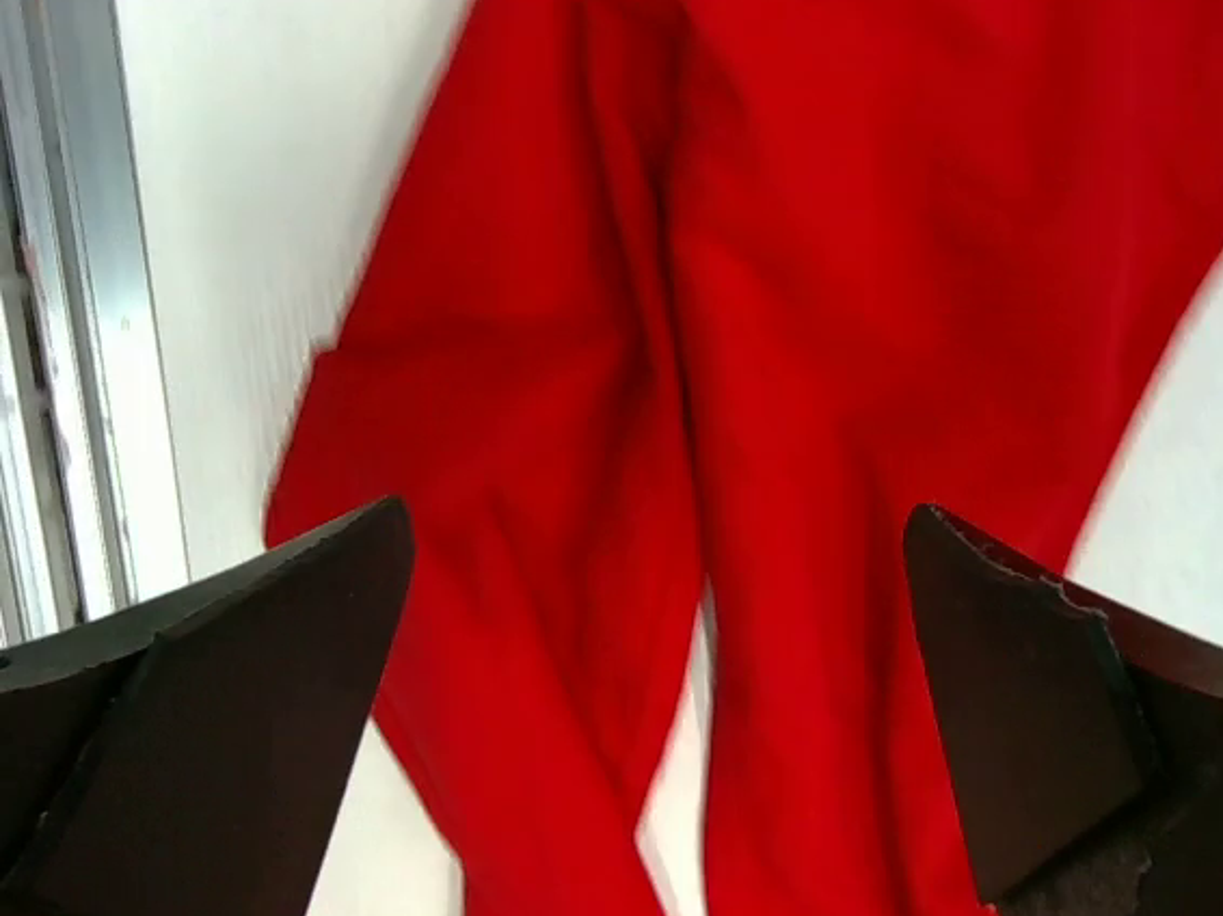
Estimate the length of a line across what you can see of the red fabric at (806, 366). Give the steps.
True size ≈ 27.2 cm
Endpoints: (396, 197), (1097, 487)
Apparent size = sqrt((1097 - 396)^2 + (487 - 197)^2) = 759 px
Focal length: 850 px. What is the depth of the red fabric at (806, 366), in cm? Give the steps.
Distance = focal length * true size / apparent size = 850 * 27.2 / 759 = 30.5 cm
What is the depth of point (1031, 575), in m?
0.11
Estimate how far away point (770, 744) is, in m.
0.32
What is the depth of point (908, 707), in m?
0.32
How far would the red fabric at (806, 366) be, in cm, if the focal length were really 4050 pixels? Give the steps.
Distance = focal length * true size / apparent size = 4050 * 27.2 / 759 = 145.1 cm
